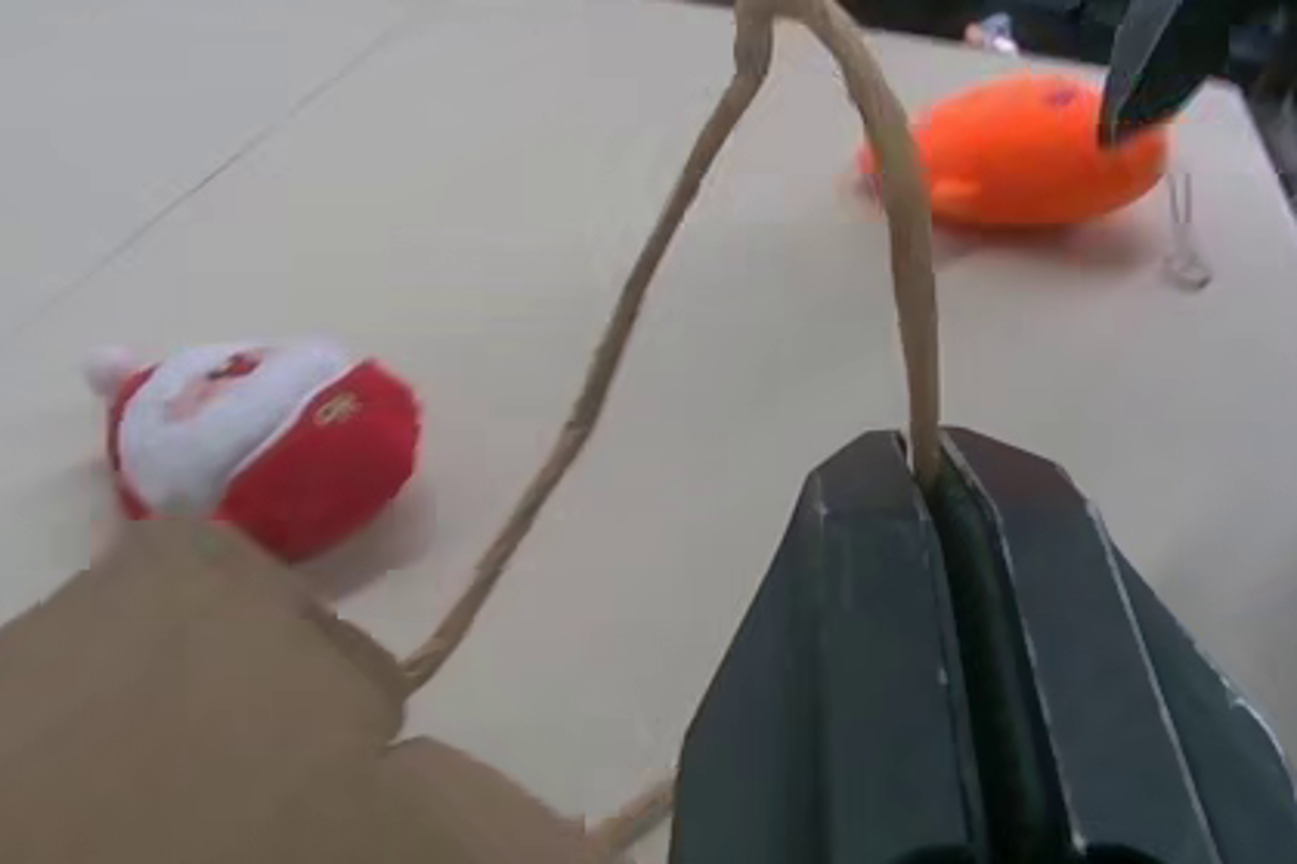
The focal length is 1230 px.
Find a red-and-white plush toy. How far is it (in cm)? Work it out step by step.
Location: (283, 441)
Edges: (109, 457), (415, 446)
Size in pixels = √((415 − 109)² + (457 − 446)²) = 306 px
Real size ≈ 7.1 cm
Depth = focal length × real size ÷ size in pixels = 1230 × 7.1 ÷ 306 = 28.5 cm
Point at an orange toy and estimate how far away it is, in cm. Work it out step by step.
Location: (1013, 156)
Edges: (1041, 75), (1041, 227)
Size in pixels = 227 − 75 = 152 px
Real size ≈ 5.8 cm
Depth = focal length × real size ÷ size in pixels = 1230 × 5.8 ÷ 152 = 46.9 cm
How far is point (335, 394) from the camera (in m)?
0.292
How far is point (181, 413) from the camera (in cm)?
29.1
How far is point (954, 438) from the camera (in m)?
0.088
